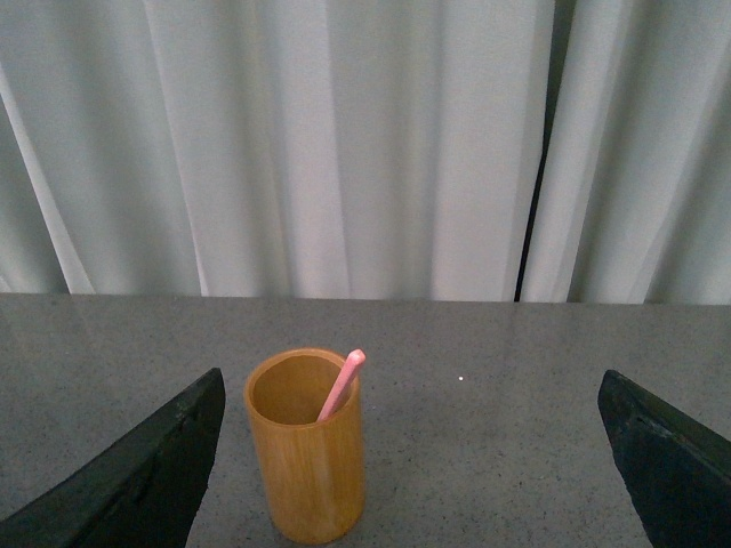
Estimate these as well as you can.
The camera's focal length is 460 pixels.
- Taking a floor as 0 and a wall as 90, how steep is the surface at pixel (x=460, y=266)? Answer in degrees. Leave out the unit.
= 86
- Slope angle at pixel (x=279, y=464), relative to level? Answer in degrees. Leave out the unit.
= 88
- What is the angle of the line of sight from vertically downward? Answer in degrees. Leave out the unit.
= 61
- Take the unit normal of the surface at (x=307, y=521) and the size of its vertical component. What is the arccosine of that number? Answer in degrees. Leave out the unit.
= 87
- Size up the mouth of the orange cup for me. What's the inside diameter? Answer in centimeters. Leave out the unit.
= 6.9
